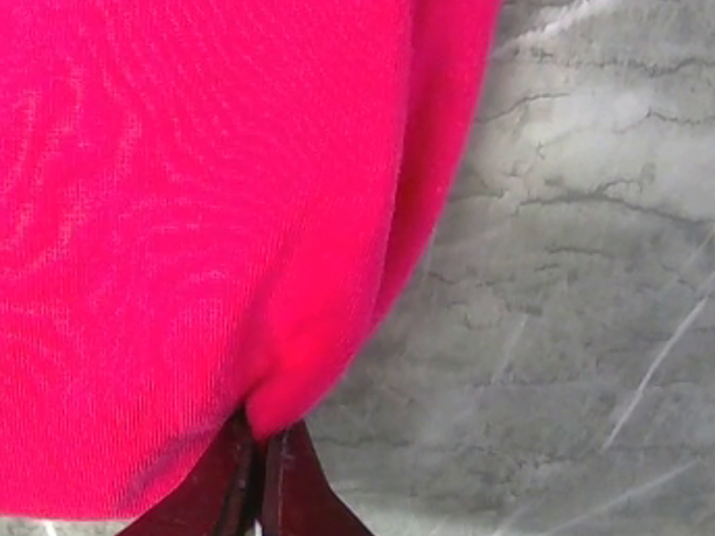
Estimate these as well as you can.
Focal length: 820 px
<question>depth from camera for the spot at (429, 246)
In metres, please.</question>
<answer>The camera is 0.132 metres from the spot at (429, 246).</answer>
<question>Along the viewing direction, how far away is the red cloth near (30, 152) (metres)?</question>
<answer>The depth is 0.125 metres.</answer>
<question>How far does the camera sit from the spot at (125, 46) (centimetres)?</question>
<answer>Close to 11.8 centimetres.</answer>
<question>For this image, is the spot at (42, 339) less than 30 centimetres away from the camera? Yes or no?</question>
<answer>Yes.</answer>
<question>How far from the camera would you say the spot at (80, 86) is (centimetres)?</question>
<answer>12.0 centimetres or so.</answer>
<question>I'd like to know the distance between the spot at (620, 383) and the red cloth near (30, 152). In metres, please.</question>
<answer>Straight line: 0.102 metres.</answer>
